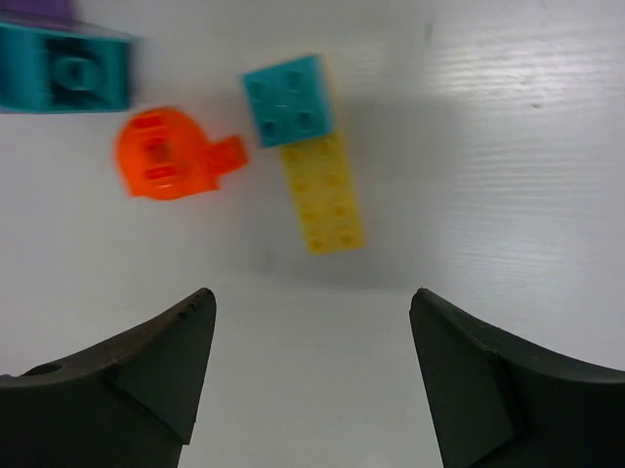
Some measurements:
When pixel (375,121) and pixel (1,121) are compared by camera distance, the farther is pixel (1,121).
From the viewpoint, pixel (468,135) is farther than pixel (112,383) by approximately 10.3 cm.
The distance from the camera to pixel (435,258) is 20.6 cm.
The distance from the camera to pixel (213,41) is 18.0 cm.
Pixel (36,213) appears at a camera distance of 24.7 cm.
